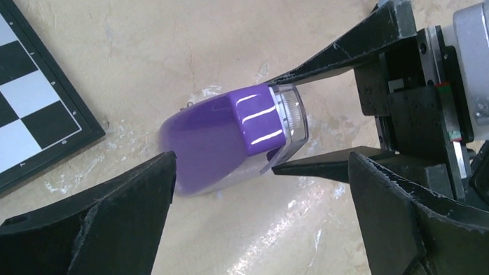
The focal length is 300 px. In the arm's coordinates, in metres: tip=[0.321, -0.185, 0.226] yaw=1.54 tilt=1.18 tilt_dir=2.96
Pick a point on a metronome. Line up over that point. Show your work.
Metronome: at (221, 139)
Spot straight below the gripper: (242, 167)
Error right in the image ≈ -0.014 m
Error up in the image ≈ 0.017 m
Image right, in the arm's axes = (cos(yaw), sin(yaw)) = (cos(1.54), sin(1.54)) = (0.031, 1.000)
Image up, in the arm's axes = (-sin(yaw), cos(yaw)) = (-1.000, 0.031)
Move = error right × image right + error up × image up = -0.014 × (0.031, 1.000) + 0.017 × (-1.000, 0.031) = (-0.017, -0.013) m
Goal = tip + move = (0.321, -0.185) + (-0.017, -0.013) = (0.304, -0.198) m
Distance to move = √((-0.017)² + (-0.013)²) = 0.021 m
Lined up already (within 0.02 m)? 0.021 ≥ 0.02, so no
